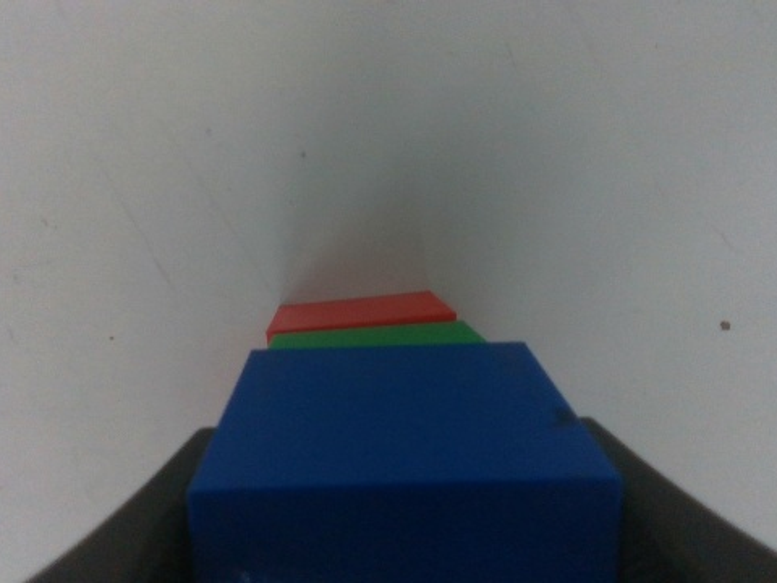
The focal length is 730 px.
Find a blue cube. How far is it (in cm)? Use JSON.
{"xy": [400, 454], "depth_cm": 10.2}
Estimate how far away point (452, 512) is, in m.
0.095
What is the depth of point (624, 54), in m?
0.230
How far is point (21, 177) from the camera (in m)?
0.223
